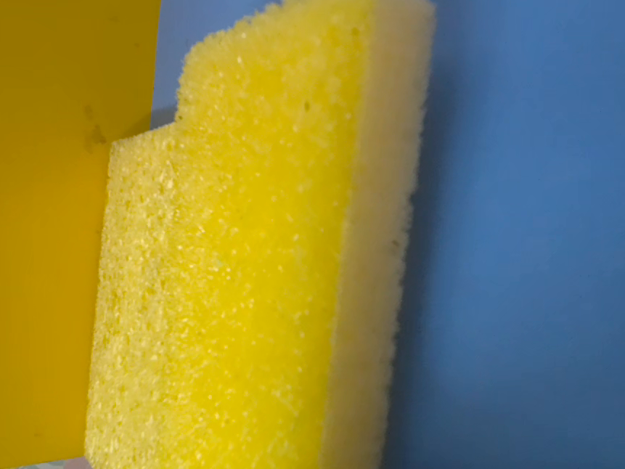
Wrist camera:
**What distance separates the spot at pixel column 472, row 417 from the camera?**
7.9 cm

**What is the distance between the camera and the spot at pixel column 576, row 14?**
7.3 cm

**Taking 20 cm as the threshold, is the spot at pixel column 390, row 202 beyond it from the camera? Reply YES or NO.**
NO

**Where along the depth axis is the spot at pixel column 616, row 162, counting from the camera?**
6.7 cm

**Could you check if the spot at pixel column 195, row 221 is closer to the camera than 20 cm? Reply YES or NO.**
YES

